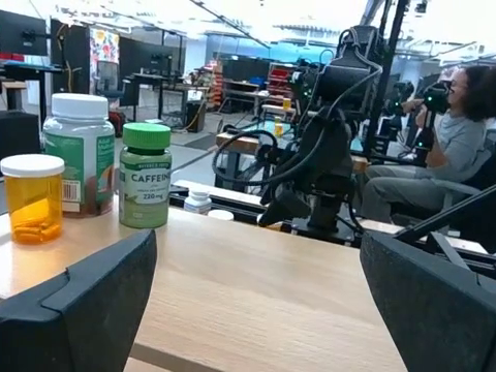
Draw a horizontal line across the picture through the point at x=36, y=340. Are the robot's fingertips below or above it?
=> above
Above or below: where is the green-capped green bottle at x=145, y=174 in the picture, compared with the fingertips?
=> above
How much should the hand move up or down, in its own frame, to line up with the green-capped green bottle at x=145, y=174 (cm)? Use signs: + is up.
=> -4
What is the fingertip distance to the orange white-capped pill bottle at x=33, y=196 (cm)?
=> 23
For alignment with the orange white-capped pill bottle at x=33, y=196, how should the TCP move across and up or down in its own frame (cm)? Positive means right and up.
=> -17, -4
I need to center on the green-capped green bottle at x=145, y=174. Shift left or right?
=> left
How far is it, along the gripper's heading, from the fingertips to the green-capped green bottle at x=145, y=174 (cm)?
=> 20
